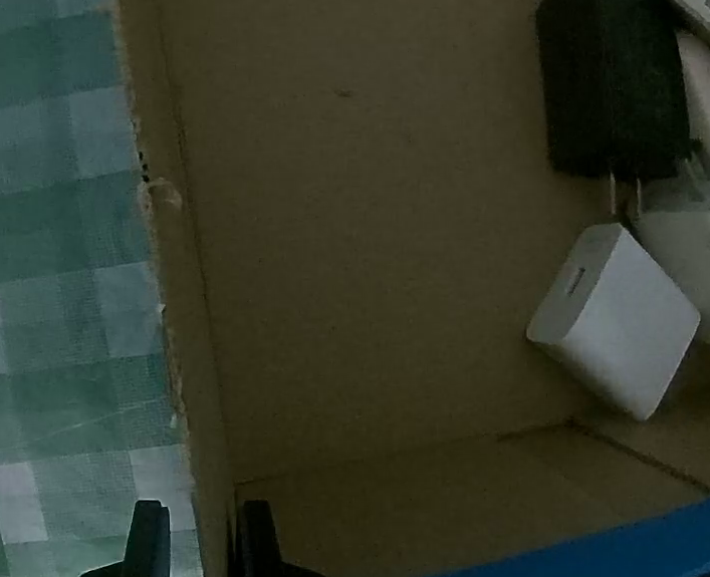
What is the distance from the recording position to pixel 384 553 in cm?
13.5

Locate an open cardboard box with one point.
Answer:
(188, 307)

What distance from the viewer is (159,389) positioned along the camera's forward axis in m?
0.188

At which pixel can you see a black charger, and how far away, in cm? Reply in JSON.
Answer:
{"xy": [612, 85], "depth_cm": 17.6}

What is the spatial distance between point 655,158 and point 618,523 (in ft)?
0.366

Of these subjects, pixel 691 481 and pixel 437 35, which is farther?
pixel 437 35

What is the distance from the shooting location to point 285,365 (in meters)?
0.190

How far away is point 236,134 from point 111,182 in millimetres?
42

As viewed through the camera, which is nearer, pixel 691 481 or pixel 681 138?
pixel 691 481

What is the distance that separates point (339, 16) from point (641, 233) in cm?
12.8

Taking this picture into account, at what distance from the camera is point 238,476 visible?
0.600 feet

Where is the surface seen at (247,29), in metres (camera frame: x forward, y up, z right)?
(0.188, 0.085, -0.031)

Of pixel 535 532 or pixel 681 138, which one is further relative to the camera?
pixel 681 138

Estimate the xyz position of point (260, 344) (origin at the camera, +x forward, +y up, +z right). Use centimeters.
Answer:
(18.9, -1.7, -2.9)

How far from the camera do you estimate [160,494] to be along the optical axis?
188 millimetres

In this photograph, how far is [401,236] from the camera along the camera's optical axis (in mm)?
200

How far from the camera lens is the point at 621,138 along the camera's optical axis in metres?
0.177

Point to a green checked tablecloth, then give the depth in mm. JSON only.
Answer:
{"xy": [10, 184], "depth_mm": 175}

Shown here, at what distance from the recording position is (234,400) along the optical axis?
18.6cm

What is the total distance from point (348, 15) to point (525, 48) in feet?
0.215
